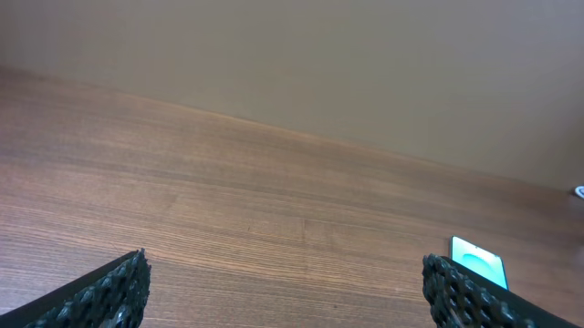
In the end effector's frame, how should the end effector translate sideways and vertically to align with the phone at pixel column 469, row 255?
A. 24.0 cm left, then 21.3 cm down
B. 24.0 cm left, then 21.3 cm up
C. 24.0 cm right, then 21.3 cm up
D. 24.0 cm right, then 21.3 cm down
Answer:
D
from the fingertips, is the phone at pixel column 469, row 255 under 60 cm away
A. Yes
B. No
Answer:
A
